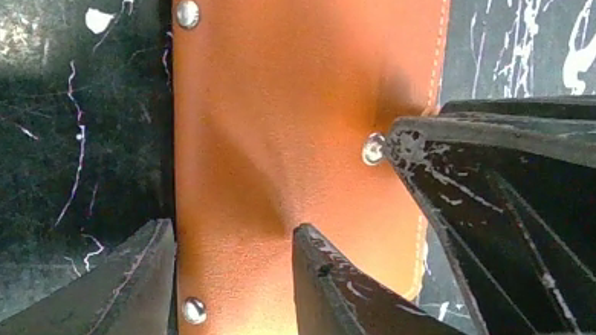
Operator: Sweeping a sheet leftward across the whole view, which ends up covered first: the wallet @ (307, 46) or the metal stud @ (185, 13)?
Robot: the wallet
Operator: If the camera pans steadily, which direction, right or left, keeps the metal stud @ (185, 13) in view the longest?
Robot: left
